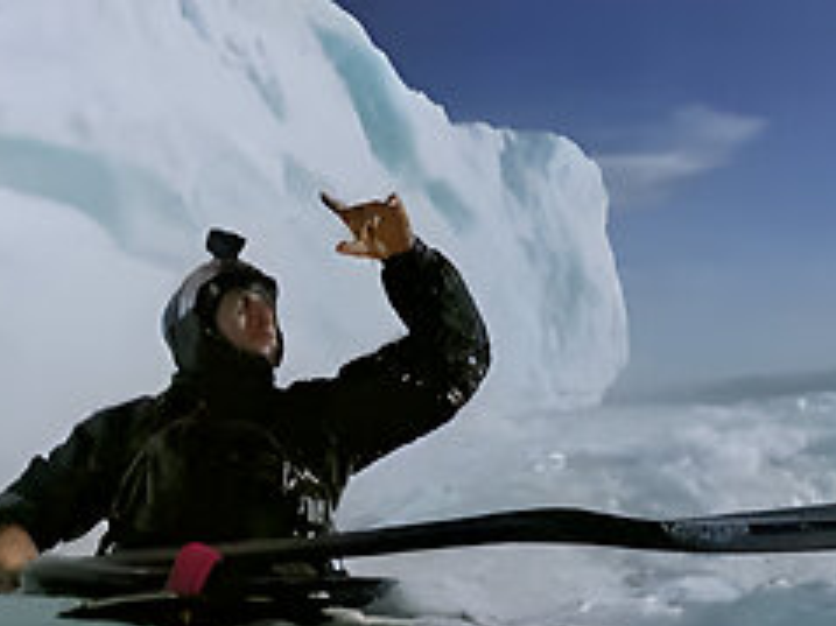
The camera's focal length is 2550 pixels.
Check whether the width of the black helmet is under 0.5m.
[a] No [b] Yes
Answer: [b] Yes
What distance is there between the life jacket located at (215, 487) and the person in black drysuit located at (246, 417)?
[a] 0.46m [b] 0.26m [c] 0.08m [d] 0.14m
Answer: [d] 0.14m
